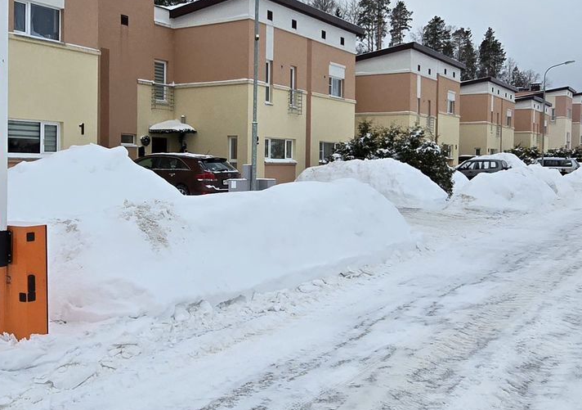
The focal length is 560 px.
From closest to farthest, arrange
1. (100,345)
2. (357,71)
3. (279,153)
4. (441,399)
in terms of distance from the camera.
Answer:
(441,399)
(100,345)
(279,153)
(357,71)

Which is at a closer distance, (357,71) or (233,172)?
(233,172)

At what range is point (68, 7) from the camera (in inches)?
635

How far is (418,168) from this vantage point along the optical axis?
19923 millimetres

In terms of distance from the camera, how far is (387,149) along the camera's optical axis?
71.6 feet

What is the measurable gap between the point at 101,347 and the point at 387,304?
10.8 ft

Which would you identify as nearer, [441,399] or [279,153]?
[441,399]

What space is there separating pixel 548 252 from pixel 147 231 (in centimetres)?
747

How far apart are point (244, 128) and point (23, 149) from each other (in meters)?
10.0

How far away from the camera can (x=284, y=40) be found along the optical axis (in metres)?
25.3

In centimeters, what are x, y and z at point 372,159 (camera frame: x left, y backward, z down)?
(-302, -2098, -176)

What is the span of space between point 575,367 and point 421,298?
7.63ft

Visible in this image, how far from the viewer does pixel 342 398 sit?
4.13 metres

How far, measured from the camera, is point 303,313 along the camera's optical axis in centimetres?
622

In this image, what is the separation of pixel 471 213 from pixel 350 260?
957 cm

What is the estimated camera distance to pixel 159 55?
80.0 feet

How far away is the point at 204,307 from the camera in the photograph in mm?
5940

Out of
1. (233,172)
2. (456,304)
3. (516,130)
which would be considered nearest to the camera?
(456,304)

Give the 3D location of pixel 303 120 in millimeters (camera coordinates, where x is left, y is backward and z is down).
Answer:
(-606, -27127, -4160)

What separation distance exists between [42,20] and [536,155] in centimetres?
4129

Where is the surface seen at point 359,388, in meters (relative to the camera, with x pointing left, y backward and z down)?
(-0.50, -4.32, 1.33)

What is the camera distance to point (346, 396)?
417 cm

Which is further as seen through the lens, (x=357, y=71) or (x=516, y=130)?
(x=516, y=130)
